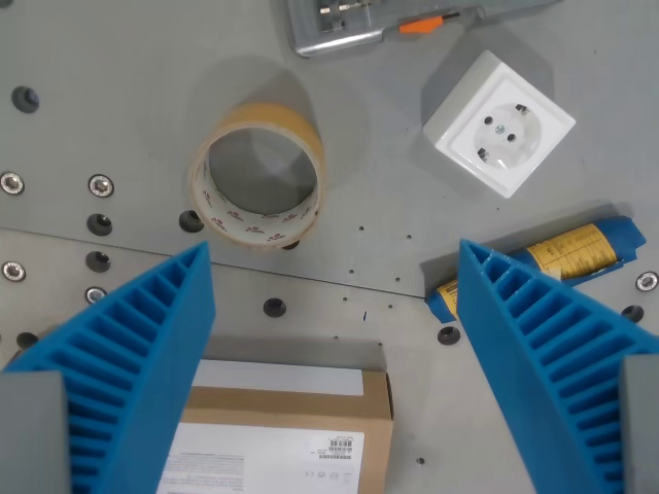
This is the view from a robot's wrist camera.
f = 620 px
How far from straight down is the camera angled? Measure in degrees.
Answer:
26
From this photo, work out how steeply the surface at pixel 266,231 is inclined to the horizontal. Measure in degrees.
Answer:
90
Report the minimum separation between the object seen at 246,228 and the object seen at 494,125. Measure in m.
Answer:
0.067
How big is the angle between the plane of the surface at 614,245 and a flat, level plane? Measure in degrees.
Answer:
36
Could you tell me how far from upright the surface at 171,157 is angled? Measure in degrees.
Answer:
90
